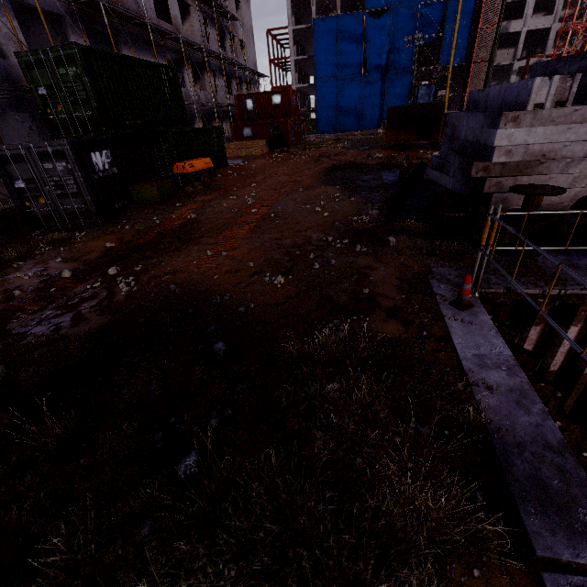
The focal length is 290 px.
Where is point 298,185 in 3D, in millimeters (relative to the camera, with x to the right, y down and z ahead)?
(222, -4753, 12945)

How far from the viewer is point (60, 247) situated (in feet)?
27.1

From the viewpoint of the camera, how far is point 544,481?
230 centimetres

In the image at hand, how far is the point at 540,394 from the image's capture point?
3.03 metres

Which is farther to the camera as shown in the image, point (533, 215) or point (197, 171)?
point (197, 171)

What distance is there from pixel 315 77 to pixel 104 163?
52.7 m

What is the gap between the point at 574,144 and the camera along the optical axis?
227 inches

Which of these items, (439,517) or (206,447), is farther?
(206,447)

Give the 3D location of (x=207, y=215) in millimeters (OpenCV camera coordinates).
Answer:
(-2863, -2618, 9797)

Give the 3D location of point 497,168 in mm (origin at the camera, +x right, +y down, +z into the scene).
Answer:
(4362, -2676, 6273)

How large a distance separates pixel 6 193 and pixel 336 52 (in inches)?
2133

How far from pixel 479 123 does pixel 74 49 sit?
39.9 feet

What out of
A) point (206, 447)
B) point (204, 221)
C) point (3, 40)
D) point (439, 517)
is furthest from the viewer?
point (3, 40)

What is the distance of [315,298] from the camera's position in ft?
16.1

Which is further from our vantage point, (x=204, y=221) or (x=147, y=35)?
(x=147, y=35)

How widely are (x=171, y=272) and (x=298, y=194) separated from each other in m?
6.43

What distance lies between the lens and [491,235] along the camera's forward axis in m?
4.13

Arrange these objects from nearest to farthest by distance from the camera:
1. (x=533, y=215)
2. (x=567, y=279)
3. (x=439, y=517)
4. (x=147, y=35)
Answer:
1. (x=439, y=517)
2. (x=567, y=279)
3. (x=533, y=215)
4. (x=147, y=35)

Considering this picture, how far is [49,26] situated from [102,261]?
16487 millimetres

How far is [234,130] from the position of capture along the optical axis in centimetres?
2964

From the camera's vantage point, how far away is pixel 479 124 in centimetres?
671

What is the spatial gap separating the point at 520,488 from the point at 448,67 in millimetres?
64480

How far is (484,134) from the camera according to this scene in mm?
6410
